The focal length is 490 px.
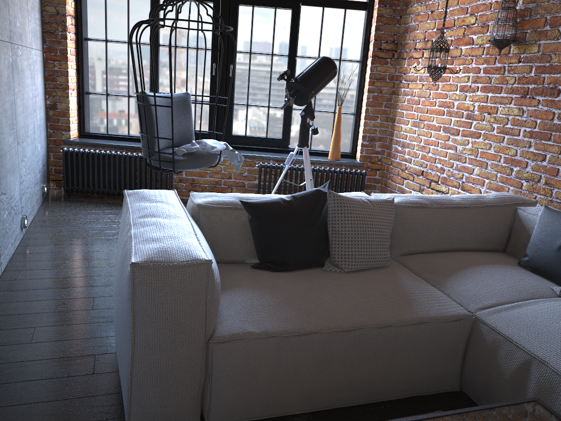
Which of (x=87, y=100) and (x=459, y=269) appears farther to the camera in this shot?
(x=87, y=100)

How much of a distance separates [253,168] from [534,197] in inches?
104

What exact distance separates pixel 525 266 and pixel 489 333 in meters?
0.72

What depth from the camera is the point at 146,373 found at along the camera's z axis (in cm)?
161

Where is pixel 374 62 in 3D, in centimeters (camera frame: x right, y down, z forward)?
(90, -145, 466)

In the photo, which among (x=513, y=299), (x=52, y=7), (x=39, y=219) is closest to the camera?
(x=513, y=299)

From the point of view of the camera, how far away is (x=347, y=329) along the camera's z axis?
1.83 metres

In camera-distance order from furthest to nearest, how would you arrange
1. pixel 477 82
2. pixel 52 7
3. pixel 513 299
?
pixel 52 7 > pixel 477 82 > pixel 513 299

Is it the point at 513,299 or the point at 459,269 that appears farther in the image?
the point at 459,269

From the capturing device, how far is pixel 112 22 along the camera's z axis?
1506 inches

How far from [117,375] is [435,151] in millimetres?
3105

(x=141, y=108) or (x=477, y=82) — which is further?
(x=477, y=82)

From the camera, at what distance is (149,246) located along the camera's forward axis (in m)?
1.65

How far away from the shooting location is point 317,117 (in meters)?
41.9

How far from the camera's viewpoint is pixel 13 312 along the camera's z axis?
2.46 m

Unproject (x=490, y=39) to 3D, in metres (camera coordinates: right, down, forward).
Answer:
(1.43, -1.19, 3.31)

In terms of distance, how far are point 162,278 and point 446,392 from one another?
1.34 meters

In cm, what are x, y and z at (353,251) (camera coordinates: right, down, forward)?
(34, 18, 226)

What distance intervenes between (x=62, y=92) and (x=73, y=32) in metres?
0.59

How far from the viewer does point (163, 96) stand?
307 centimetres

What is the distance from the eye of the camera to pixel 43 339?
7.37ft

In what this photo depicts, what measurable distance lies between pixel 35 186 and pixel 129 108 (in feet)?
4.50

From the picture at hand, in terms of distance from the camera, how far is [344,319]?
187 cm
